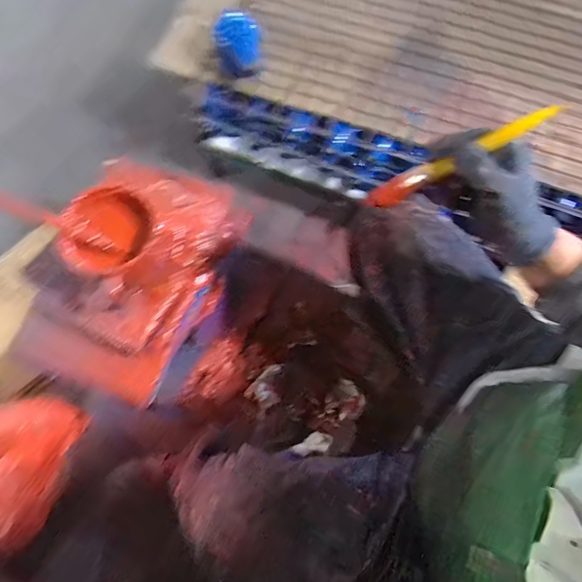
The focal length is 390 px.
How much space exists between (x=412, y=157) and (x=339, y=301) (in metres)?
0.351

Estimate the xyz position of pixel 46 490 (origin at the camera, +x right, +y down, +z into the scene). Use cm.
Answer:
(-42.2, 34.4, 67.3)

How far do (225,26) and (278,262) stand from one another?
458mm

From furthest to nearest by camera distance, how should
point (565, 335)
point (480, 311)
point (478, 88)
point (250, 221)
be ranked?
point (250, 221)
point (478, 88)
point (480, 311)
point (565, 335)

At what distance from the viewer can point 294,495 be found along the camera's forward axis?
0.427m

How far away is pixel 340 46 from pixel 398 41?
11.2cm

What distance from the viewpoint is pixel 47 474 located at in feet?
2.225

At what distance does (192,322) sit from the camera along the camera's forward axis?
691 mm

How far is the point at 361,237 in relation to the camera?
0.576m

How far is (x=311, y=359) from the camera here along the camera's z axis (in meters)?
0.892

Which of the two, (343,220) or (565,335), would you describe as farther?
(343,220)

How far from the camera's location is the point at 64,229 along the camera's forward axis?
0.540 m

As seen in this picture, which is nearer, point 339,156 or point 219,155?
point 339,156

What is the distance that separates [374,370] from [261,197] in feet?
1.642

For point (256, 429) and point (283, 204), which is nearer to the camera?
point (256, 429)

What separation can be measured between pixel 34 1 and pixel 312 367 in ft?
6.029

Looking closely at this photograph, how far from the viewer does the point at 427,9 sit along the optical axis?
0.728 meters

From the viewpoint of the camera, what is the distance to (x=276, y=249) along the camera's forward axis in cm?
101.2

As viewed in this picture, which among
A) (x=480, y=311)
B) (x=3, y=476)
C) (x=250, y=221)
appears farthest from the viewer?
(x=250, y=221)

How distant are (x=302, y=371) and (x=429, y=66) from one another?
0.683 meters

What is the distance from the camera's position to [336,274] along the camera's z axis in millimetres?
1002

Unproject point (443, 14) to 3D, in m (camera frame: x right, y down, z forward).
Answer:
(0.295, -0.537, 0.754)

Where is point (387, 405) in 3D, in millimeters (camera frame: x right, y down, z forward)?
(219, 260, 883)
